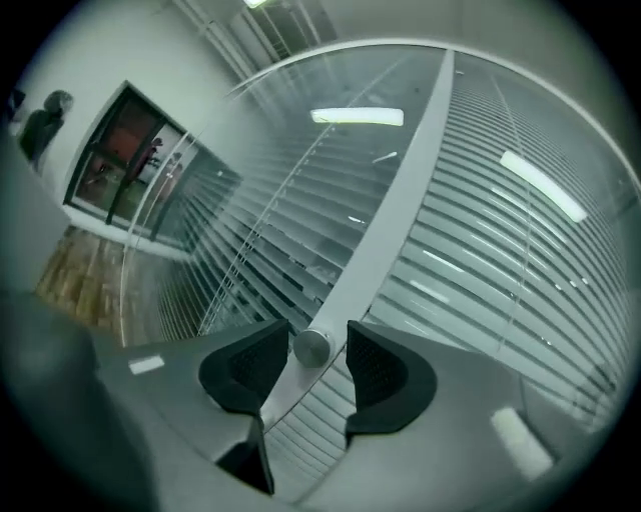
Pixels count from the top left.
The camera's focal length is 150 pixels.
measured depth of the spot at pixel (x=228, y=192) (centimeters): 28.0
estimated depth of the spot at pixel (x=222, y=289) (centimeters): 20.9
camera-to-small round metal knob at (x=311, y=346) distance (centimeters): 10.6
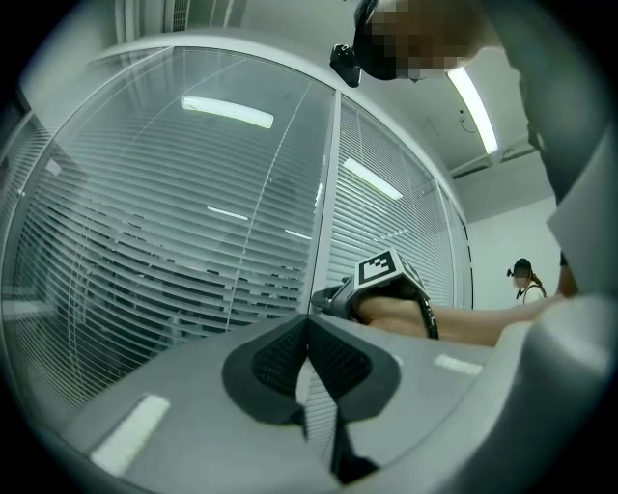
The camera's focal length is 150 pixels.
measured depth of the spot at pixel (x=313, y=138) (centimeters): 44.6
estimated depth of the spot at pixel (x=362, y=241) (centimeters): 44.1
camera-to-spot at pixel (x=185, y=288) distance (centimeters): 22.0
